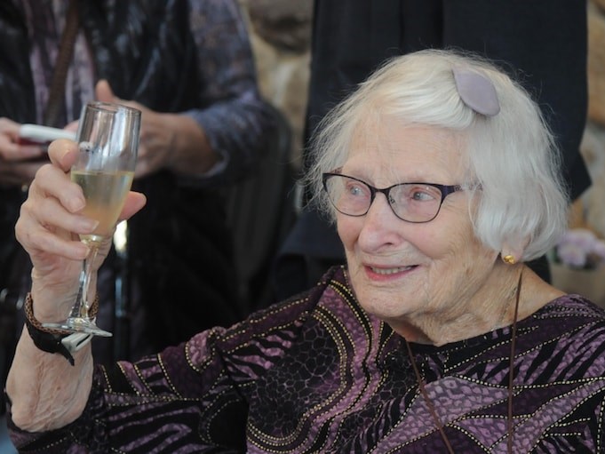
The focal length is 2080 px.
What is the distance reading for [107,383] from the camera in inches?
144

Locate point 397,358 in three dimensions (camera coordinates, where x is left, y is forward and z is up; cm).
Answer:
(-16, 344, -22)

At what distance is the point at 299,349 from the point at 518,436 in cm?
63

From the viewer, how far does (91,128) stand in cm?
304

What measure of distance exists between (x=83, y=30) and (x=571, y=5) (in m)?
1.24

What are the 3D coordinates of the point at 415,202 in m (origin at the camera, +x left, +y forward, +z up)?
(-0.18, 3.24, 0.04)

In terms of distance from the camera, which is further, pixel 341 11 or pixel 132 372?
pixel 341 11

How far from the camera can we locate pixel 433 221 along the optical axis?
3.23 meters

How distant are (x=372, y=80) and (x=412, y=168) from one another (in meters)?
0.38

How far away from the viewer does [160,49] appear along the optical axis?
4.86m

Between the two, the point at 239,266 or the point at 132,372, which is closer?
the point at 132,372

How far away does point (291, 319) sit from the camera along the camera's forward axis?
3742mm

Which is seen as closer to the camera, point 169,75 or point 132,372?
point 132,372

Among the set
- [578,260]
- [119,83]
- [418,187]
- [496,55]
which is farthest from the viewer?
[578,260]

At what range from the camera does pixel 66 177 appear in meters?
3.02

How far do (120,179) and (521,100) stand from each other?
718 mm

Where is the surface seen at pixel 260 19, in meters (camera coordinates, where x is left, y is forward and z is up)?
(0.16, 8.01, 0.80)

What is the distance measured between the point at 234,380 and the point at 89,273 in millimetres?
549

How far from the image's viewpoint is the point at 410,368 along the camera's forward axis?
3.42m

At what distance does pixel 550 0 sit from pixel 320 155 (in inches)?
22.6

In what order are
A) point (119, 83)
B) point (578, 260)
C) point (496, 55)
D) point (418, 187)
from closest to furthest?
point (418, 187), point (496, 55), point (119, 83), point (578, 260)

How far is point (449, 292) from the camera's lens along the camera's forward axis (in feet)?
10.8

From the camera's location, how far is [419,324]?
3428mm
